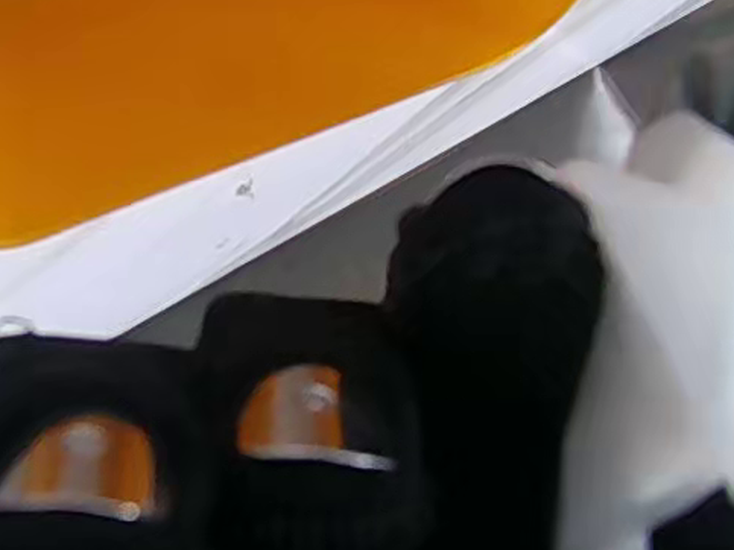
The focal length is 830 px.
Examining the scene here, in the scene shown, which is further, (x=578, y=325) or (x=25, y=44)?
(x=25, y=44)

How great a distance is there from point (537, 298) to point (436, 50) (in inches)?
5.70

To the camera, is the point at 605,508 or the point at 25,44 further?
the point at 25,44

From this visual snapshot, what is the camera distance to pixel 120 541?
0.219 ft

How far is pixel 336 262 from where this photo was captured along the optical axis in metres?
0.503

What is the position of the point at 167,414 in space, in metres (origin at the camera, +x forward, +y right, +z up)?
(0.076, -0.019, -0.013)

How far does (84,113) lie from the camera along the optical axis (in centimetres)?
16.9

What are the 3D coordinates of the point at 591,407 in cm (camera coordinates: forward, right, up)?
(9.0, 2.2, -1.4)

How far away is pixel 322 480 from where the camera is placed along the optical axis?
0.249 ft

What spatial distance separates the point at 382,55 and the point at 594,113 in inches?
14.68

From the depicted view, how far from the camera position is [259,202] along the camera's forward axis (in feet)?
1.339

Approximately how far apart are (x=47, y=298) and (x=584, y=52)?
1.108 feet

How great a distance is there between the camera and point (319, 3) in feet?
0.700

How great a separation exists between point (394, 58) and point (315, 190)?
0.235 meters

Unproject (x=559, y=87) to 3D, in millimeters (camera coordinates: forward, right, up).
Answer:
(560, 117, 117)

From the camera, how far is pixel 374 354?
0.285 feet

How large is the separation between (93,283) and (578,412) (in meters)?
0.319

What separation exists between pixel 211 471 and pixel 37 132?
11.3 centimetres

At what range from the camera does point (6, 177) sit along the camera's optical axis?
153 millimetres

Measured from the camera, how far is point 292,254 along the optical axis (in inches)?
19.73
